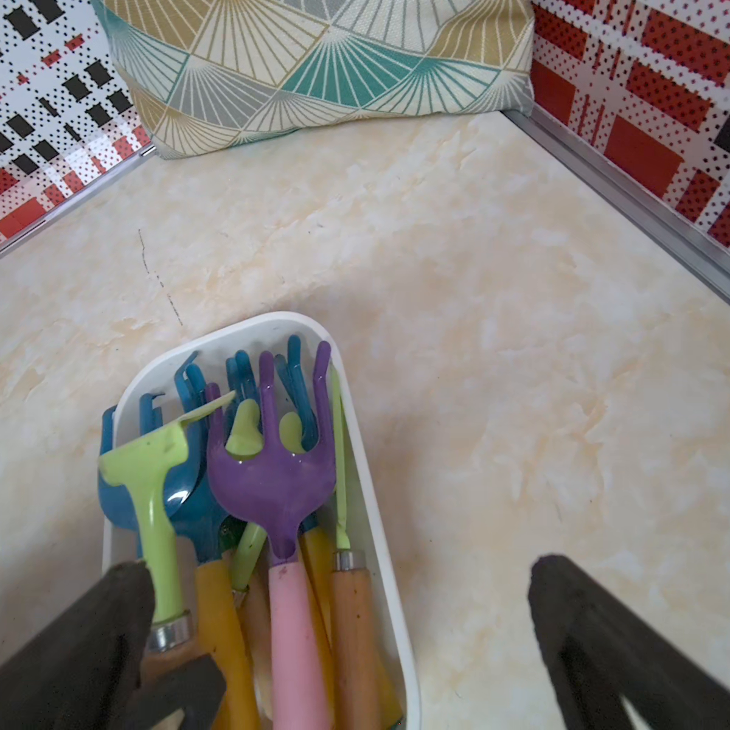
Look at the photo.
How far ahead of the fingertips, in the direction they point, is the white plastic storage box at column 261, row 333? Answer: about 19.6 cm
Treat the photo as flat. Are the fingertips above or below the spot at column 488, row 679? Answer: above
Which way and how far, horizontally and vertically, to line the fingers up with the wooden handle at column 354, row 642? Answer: 0.8 cm right, 12.1 cm down
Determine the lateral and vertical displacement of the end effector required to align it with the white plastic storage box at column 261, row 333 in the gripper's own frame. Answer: 5.4 cm left, 2.2 cm down
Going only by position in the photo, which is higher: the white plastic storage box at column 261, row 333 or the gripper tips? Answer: the white plastic storage box at column 261, row 333
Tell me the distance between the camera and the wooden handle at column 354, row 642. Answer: about 20.3 cm
